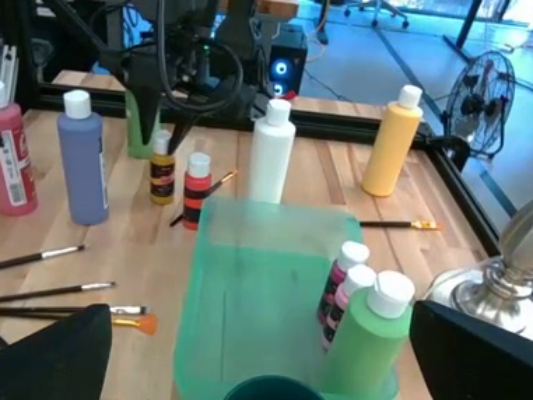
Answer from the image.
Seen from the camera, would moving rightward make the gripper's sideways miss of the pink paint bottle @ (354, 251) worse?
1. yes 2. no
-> 2.
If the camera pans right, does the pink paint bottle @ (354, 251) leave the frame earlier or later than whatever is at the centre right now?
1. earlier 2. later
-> 2.
